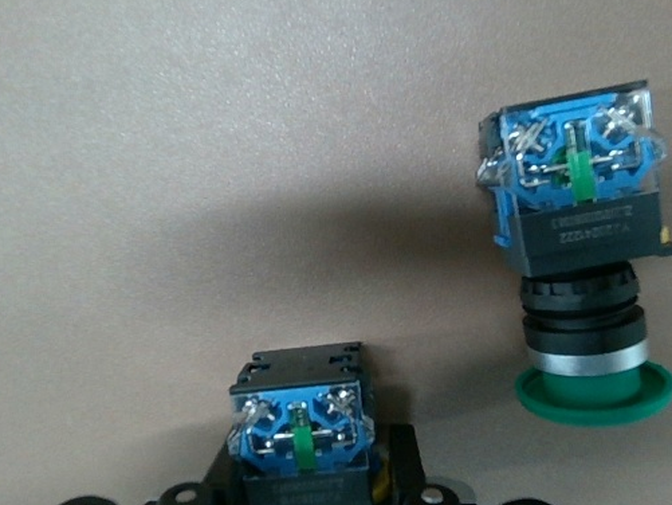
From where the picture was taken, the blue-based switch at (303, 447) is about 5.0 inches away.
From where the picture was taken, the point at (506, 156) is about 4.7 inches away.
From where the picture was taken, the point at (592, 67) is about 5.4 inches away.
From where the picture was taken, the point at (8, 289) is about 6.2 inches away.
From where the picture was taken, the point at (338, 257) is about 5.9 inches away.
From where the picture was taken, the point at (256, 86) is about 5.6 inches away.
